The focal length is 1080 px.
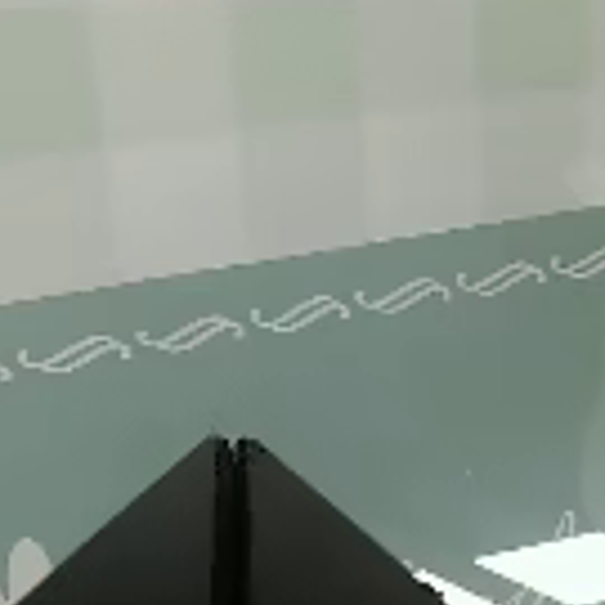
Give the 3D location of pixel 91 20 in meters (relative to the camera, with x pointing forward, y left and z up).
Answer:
(0.289, 0.057, 0.076)

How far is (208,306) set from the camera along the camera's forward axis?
1.047ft

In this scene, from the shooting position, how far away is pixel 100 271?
12.02 inches

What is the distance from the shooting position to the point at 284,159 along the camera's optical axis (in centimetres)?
31.7

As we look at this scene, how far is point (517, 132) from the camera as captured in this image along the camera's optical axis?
34.2 cm

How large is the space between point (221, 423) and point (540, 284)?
11.5 cm

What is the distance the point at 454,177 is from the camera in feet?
1.109

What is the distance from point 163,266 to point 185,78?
54mm

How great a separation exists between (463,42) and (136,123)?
0.339 ft

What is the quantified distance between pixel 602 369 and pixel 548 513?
0.054 meters

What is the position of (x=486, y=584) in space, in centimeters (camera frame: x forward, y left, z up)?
(37.7, -6.4, -9.8)

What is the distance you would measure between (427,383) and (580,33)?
12.0 cm

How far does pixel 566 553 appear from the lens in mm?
386

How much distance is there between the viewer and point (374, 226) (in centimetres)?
33.2

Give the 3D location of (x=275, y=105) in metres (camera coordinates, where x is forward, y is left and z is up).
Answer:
(0.313, 0.008, 0.057)

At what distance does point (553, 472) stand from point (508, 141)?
0.384 feet

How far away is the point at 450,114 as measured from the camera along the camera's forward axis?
1.092ft

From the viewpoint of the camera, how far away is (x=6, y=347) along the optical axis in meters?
0.300
